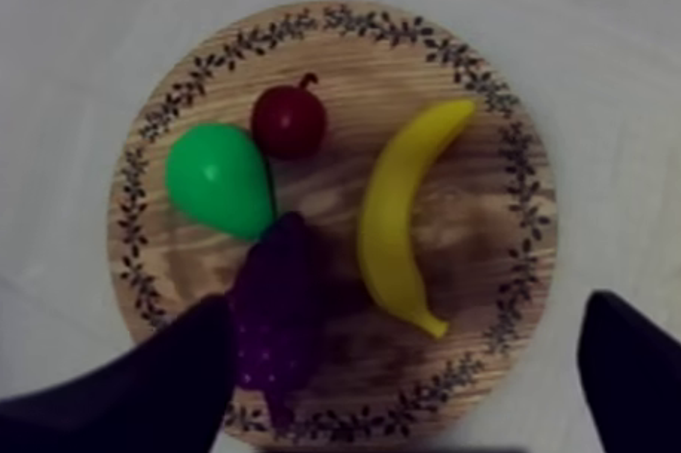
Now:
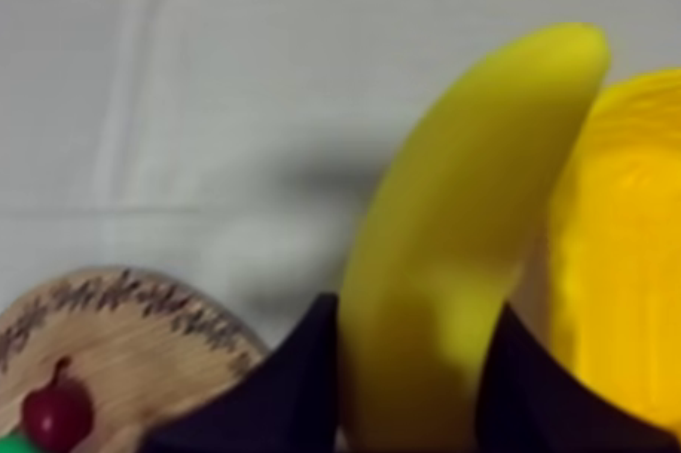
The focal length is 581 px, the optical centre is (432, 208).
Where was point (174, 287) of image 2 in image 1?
[466, 46]
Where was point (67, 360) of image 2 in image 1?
[315, 77]
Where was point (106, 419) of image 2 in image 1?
[335, 145]
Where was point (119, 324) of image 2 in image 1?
[395, 60]
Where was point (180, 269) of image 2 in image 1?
[471, 36]
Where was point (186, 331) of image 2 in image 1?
[466, 87]
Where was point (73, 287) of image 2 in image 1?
[355, 13]
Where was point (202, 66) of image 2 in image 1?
out of view
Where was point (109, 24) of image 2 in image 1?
out of view
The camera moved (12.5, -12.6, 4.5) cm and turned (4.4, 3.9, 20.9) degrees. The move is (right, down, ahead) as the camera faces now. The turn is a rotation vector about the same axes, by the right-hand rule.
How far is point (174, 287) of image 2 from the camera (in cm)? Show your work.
In image 1: (466, 46)
Lens distortion: too large to triangulate
Estimated depth ≈ 33.5 cm
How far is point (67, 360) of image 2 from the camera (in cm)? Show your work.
In image 1: (315, 77)
Lens distortion: too large to triangulate
Estimated depth ≈ 33.0 cm
